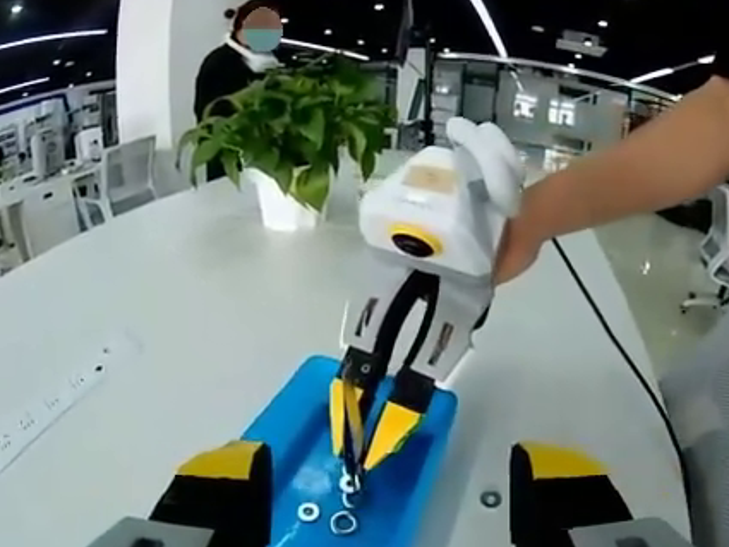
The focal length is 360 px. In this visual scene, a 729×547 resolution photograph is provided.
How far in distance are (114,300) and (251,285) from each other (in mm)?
225

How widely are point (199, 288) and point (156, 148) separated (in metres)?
2.95

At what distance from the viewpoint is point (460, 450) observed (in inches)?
10.11

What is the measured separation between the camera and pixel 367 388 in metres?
0.21

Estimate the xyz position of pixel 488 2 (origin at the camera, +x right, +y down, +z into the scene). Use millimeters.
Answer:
(1537, -3573, 3562)

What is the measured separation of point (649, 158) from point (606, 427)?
0.24m

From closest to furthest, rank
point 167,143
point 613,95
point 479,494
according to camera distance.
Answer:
1. point 479,494
2. point 167,143
3. point 613,95

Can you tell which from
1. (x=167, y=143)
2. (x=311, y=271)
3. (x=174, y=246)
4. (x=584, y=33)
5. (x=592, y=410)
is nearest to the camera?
(x=592, y=410)

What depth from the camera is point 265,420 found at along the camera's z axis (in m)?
0.23

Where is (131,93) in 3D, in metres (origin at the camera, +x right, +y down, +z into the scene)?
(-2.236, -1.711, 2.606)

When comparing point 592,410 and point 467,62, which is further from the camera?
point 467,62

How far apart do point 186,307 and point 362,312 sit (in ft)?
1.06

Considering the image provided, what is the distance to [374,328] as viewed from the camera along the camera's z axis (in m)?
0.22

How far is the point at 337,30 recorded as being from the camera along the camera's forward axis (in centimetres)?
480.5

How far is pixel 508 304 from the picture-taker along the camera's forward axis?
0.45 metres

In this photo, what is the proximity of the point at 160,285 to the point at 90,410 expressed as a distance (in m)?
0.26

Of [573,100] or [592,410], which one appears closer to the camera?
[592,410]

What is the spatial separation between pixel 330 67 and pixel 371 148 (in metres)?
0.17

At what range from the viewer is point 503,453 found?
0.25 m

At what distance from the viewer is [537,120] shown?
502.0 cm

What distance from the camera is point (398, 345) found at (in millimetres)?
382

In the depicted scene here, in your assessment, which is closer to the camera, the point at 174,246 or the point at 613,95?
the point at 174,246

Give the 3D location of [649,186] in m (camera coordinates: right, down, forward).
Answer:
(0.205, -0.066, 0.198)
